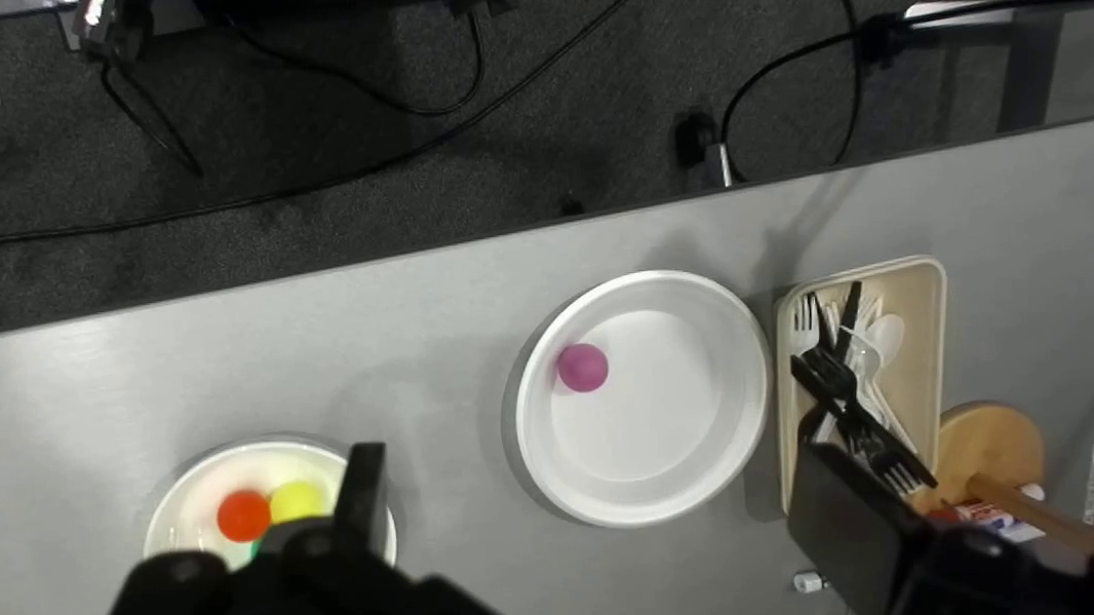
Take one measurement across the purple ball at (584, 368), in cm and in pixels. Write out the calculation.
Physical size ≈ 4.1 cm
Opposite edges: (564, 349), (601, 385)
Size in the image = √((601 - 564)² + (385 - 349)²) = 52 px
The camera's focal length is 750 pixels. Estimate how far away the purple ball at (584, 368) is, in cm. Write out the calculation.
Depth = focal length · physical size / size in the image = 750 · 4.1 / 52 = 59.1 cm
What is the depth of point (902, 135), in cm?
145.0
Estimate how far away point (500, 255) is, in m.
0.583
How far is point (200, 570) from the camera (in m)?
0.107
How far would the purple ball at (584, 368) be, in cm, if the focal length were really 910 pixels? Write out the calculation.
Depth = focal length · physical size / size in the image = 910 · 4.1 / 52 = 71.7 cm
